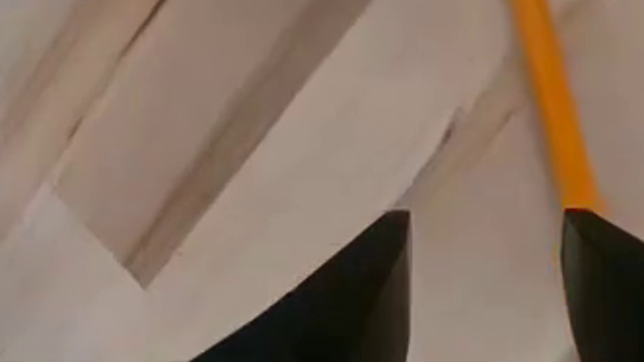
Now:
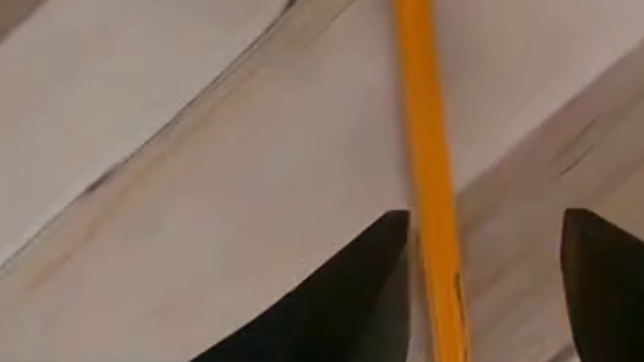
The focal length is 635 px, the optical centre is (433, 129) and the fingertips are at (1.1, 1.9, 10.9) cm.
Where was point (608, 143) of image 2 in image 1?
out of view
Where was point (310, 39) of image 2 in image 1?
[468, 165]
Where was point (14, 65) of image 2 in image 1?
[227, 215]
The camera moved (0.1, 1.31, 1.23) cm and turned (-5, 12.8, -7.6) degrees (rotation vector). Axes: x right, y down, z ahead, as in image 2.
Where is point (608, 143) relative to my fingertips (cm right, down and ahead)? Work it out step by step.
In image 1: out of view, so can't triangulate
Depth: about 13.3 cm
Right of the camera = (x - centre x) * depth / focal length = (608 - 433) * 13.3 / 635 = 3.7 cm
Down from the camera = (y - centre y) * depth / focal length = (143 - 129) * 13.3 / 635 = 0.3 cm
Offset = (right, down, depth) - fingertips = (3.7, 0.3, 13.3) - (1.1, 1.9, 10.9) = (2.6, -1.6, 2.4) cm
Between the fingers? no
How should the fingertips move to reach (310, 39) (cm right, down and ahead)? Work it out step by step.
In image 1: (468, 165)
Lens distortion: small
With the camera's turn undone = (468, 165) rotated by (5, -12.8, 7.6) degrees = (324, 104)
Shift in y = 104 - 39 = 65 px
Pixels from centre = 104 - 129 = -25 px
Depth = (focal length * move down - pixels from centre * move ahead) / shift = (635 * 1.31 - (-25) * 1.23) / 65 = (831.85 - (-30.75)) / 65 = 862.6 / 65 = 13.3 cm
Right of the camera = (x - centre x) * depth / focal length = (310 - 433) * 13.3 / 635 = -2.6 cm
Down from the camera = (y - centre y) * depth / focal length = (39 - 129) * 13.3 / 635 = -1.9 cm
Offset = (right, down, depth) - fingertips = (-2.6, -1.9, 13.3) - (1.1, 1.9, 10.9) = (-3.7, -3.8, 2.4) cm
Between the fingers? no
